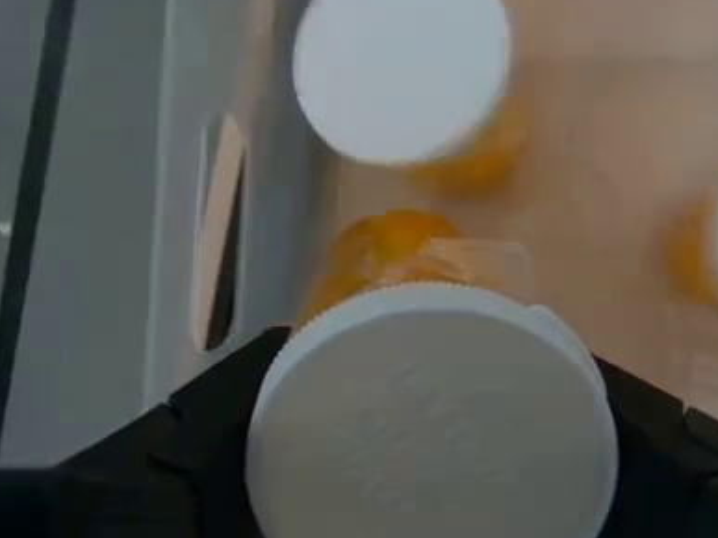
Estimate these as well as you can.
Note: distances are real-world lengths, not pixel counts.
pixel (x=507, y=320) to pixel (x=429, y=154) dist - 5.5 centimetres.
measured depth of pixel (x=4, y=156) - 136.8 centimetres.
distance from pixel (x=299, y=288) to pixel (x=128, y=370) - 120.5 centimetres.
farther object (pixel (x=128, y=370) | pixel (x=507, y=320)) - Pixel (x=128, y=370).
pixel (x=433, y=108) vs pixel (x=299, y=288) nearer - Pixel (x=433, y=108).
